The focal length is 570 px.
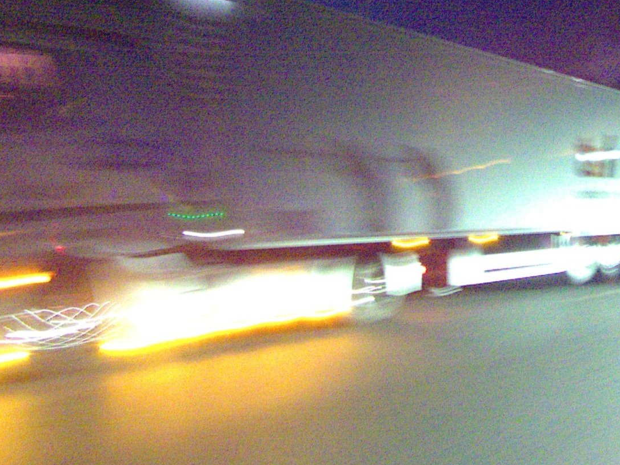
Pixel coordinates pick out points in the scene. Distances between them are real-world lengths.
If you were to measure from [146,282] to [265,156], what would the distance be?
189 cm

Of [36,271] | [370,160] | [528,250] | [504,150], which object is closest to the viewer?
[36,271]

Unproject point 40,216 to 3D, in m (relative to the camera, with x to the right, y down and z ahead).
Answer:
(-2.44, -0.14, 5.43)

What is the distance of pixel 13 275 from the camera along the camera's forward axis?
526 centimetres

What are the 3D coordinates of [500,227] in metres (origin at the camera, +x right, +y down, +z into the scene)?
(3.14, -0.07, 9.08)

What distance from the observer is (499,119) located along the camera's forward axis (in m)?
8.97

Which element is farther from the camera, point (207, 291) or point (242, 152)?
point (242, 152)

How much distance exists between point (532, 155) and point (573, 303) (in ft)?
8.48

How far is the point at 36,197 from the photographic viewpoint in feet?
17.5

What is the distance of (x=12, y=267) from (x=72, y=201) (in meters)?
0.73

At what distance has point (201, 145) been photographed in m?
6.17

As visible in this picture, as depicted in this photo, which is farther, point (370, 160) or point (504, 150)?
point (504, 150)

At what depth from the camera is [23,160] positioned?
5.26 metres

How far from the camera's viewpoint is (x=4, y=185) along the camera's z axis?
5.20 meters

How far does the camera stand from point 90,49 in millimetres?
5572

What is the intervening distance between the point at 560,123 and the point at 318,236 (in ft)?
19.2

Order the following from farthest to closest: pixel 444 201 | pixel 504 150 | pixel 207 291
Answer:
pixel 504 150
pixel 444 201
pixel 207 291

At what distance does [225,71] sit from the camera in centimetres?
629

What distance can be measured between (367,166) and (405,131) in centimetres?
87

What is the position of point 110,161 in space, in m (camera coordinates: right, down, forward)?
(-1.91, -0.67, 5.66)

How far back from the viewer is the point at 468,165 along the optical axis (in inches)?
339

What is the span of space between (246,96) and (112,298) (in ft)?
8.65
